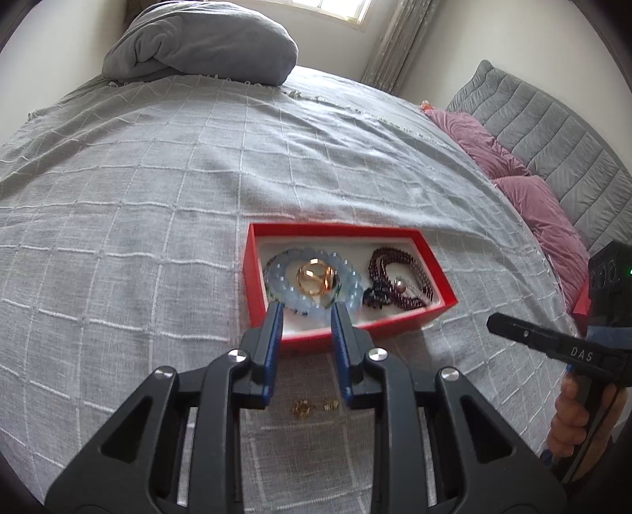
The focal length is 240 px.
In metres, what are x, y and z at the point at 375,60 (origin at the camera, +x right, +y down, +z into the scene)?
(0.648, -1.762, 1.701)

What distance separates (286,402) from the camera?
15.4cm

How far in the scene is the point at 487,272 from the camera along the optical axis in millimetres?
337

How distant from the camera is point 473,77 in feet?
3.637

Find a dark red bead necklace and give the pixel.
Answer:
[398, 276]

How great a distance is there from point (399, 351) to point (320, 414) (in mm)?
98

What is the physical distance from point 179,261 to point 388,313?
188 millimetres

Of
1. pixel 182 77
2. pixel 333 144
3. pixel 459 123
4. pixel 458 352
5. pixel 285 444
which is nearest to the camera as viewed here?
pixel 285 444

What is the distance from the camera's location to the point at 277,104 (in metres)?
0.510

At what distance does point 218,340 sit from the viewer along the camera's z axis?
16.9cm

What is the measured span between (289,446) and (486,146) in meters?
1.425

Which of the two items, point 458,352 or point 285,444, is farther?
point 458,352

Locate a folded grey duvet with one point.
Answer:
[205,43]

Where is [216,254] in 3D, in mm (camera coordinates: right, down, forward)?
(-83, 5, 217)

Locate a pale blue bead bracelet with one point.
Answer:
[351,283]

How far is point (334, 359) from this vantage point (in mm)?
186

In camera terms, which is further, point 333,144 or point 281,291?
point 333,144

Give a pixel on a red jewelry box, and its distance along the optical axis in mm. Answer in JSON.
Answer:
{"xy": [443, 283], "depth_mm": 209}

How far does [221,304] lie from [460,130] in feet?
4.641

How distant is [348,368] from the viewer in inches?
2.88

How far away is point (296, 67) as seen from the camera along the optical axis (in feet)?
3.331

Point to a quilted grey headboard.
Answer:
[553, 130]
